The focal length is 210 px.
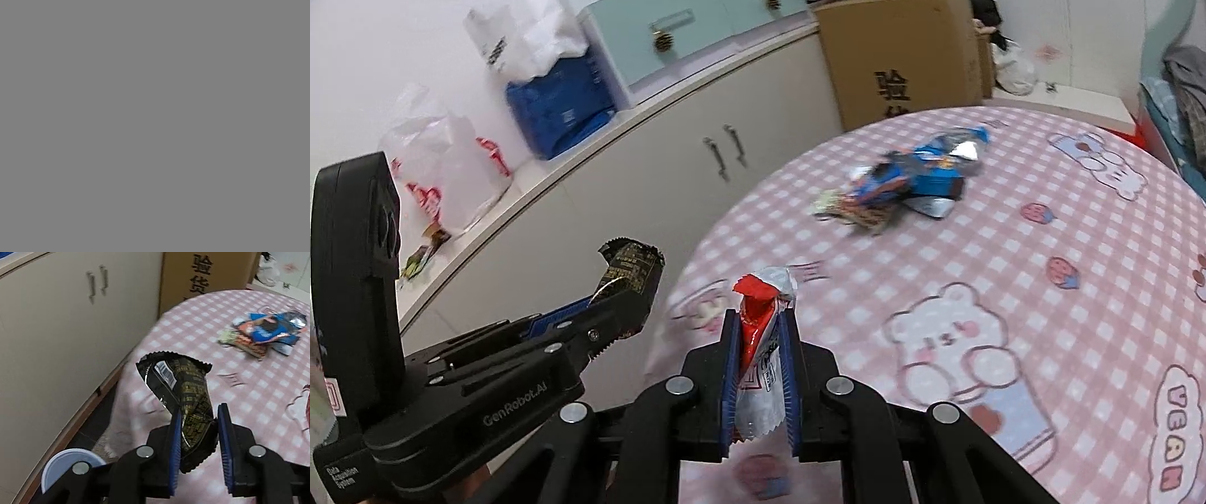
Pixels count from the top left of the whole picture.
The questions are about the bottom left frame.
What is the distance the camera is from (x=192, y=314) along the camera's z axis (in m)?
0.34

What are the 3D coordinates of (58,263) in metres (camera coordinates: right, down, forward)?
(-0.305, -0.322, 0.519)

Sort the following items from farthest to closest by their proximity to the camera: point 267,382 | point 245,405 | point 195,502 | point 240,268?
point 240,268, point 267,382, point 245,405, point 195,502

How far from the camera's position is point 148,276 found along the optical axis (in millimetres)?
994

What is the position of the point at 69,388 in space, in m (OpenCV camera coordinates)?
(-0.359, 0.051, 0.831)

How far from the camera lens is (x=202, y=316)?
338mm

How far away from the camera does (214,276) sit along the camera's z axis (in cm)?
94.8

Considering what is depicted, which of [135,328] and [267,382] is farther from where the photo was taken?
[135,328]

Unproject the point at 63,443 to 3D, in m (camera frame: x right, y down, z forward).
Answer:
(-0.436, 0.304, 0.888)

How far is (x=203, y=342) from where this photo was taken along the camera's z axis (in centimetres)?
29.5

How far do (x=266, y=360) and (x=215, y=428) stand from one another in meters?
0.21

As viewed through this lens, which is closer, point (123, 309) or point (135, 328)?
point (123, 309)

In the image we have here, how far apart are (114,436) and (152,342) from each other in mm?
233

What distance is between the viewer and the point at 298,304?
40.4 cm

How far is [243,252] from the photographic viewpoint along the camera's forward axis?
2.599 feet

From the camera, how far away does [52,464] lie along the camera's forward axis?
1.948 ft

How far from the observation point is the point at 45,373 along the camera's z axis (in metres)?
0.67

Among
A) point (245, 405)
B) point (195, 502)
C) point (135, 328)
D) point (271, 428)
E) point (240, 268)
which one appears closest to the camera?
point (195, 502)

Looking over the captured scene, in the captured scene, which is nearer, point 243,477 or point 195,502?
point 243,477

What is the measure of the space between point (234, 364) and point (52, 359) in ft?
2.06

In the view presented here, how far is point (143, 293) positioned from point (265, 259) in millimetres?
904

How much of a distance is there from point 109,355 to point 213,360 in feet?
2.66

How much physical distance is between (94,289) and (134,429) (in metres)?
0.67
